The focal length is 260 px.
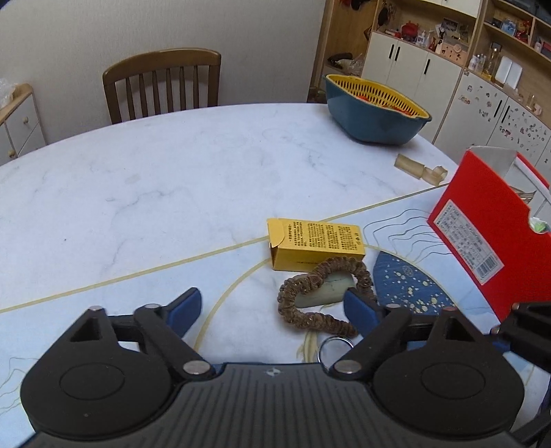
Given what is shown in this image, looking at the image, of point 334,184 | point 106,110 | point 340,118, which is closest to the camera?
point 334,184

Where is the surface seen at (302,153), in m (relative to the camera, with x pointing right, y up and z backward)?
(0.039, 0.103, -0.338)

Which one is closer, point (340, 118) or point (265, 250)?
point (265, 250)

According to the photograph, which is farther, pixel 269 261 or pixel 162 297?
pixel 269 261

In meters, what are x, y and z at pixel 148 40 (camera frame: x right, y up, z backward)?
(-0.472, 0.716, -0.696)

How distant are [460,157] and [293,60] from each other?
147.1 cm

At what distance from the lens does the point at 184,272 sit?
0.197 m

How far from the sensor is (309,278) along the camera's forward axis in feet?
0.575

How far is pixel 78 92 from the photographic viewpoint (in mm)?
680

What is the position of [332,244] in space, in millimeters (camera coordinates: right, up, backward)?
(46, -12, -194)

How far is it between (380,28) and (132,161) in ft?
8.760

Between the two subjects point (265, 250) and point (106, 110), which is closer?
point (265, 250)

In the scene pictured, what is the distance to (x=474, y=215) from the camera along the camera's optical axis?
212 mm

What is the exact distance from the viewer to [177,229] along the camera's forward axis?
225mm

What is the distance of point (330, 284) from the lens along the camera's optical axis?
0.185 m

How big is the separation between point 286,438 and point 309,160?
1.055 ft

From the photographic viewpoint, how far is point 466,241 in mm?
228

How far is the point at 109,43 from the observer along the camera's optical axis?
0.615 m

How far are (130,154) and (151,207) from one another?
0.388 ft

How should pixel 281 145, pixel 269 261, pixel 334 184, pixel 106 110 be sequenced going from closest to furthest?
pixel 269 261 → pixel 334 184 → pixel 281 145 → pixel 106 110

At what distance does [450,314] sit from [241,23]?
1.165 meters

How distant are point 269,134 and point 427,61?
6.788 feet

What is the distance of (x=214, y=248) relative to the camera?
21.7 cm
